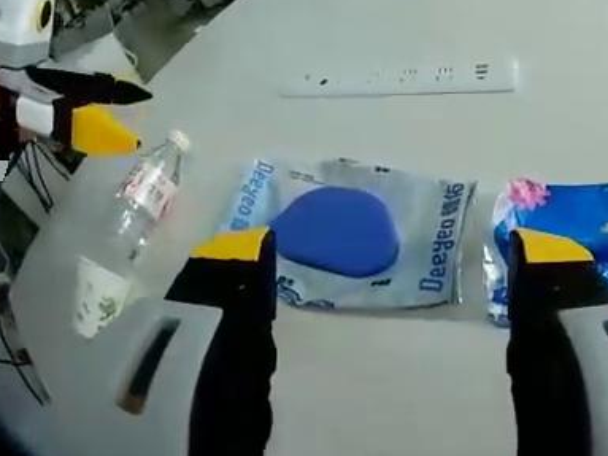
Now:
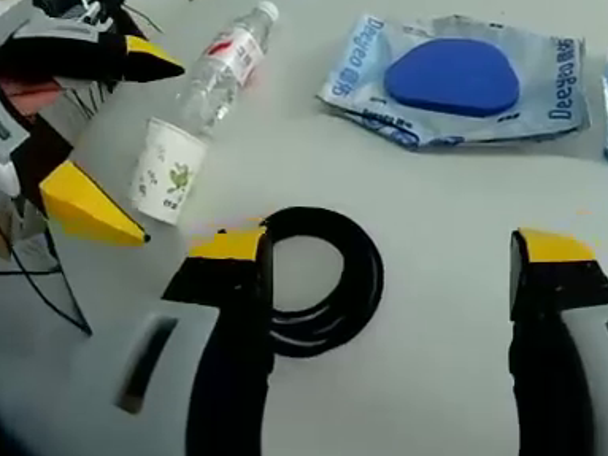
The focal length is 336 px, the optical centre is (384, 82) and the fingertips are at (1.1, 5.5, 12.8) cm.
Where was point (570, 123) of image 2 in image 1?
[440, 296]
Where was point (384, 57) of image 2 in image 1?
[273, 205]
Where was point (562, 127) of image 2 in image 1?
[432, 300]
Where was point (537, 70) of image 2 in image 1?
[418, 226]
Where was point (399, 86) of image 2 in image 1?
[282, 240]
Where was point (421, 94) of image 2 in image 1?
[301, 251]
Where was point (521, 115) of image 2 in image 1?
[393, 281]
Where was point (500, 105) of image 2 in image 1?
[375, 267]
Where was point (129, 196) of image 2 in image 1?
[70, 322]
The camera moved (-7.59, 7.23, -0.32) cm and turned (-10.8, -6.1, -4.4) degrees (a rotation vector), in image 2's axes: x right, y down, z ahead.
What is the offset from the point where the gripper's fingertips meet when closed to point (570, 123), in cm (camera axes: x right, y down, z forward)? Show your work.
Same point in image 1: (440, 296)
Lens distortion: too large to triangulate
Estimated depth: about 19.2 cm
Right of the camera: about 12.1 cm
Down from the camera: about 2.6 cm
From the fingertips = (right, down, depth) - fingertips = (12.1, 2.6, 19.2) - (1.1, 5.5, 12.8) = (11.0, -2.9, 6.4) cm
Would the fingertips close on that exact spot? no
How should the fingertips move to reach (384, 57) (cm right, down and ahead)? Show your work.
Same point in image 1: (273, 205)
Lens distortion: too large to triangulate
Estimated depth: about 30.4 cm
Right of the camera = (x - centre x) * depth / focal length = (384 - 384) * 30.4 / 336 = 0.0 cm
Down from the camera = (y - centre y) * depth / focal length = (57 - 82) * 30.4 / 336 = -2.3 cm
From the fingertips = (right, down, depth) - fingertips = (0.0, -2.3, 30.4) - (1.1, 5.5, 12.8) = (-1.1, -7.8, 17.6) cm
Would the fingertips close on that exact spot? no
